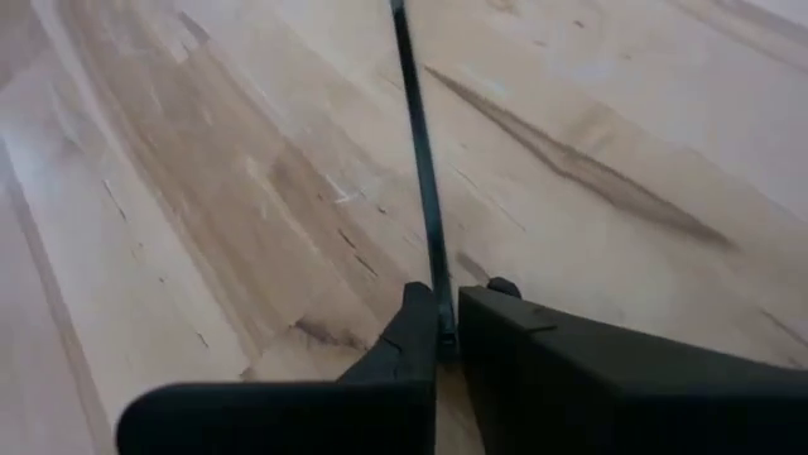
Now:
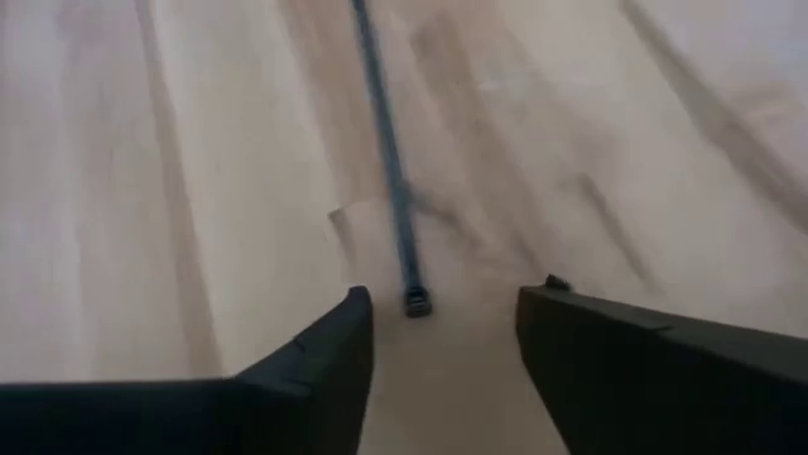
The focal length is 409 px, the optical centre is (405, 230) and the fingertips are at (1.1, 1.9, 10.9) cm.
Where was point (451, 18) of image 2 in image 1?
[296, 146]
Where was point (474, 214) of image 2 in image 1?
[370, 327]
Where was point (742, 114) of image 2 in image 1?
[575, 144]
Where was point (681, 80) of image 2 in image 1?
[512, 128]
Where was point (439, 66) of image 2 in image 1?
[301, 192]
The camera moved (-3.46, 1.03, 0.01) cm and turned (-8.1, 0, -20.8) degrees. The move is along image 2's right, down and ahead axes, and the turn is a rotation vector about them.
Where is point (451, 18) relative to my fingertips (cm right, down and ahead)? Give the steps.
Same point in image 1: (296, 146)
Lens distortion: small
With the camera's turn undone = (296, 146) rotated by (8.1, 0, 20.8) degrees = (340, 49)
Parallax in x = 340 - 451 = -111 px
Pixels from centre = 340 - 405 = -65 px
Depth = (focal length × move right - pixels from centre × move ahead) / parallax = (409 × (-3.46) - (-65) × 0.01) / (-111) = (-1415.14 - (-0.65)) / (-111) = -1414.49 / (-111) = 12.7 cm
Right of the camera = (x - centre x) × depth / focal length = (451 - 405) × 12.7 / 409 = 1.4 cm
Down from the camera = (y - centre y) × depth / focal length = (18 - 230) × 12.7 / 409 = -6.6 cm
Offset = (right, down, depth) - fingertips = (1.4, -6.6, 12.7) - (1.1, 1.9, 10.9) = (0.3, -8.5, 1.8) cm
Between the fingers? no
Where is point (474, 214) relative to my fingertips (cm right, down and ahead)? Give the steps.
Same point in image 1: (370, 327)
Lens distortion: small
With the camera's turn undone = (370, 327) rotated by (8.1, 0, 20.8) degrees = (349, 251)
Parallax in x = 349 - 474 = -125 px
Pixels from centre = 349 - 405 = -56 px
Depth = (focal length × move right - pixels from centre × move ahead) / parallax = (409 × (-3.46) - (-56) × 0.01) / (-125) = (-1415.14 - (-0.56)) / (-125) = -1414.58 / (-125) = 11.3 cm
Right of the camera = (x - centre x) × depth / focal length = (474 - 405) × 11.3 / 409 = 1.9 cm
Down from the camera = (y - centre y) × depth / focal length = (214 - 230) × 11.3 / 409 = -0.4 cm
Offset = (right, down, depth) - fingertips = (1.9, -0.4, 11.3) - (1.1, 1.9, 10.9) = (0.8, -2.3, 0.4) cm
Between the fingers? no
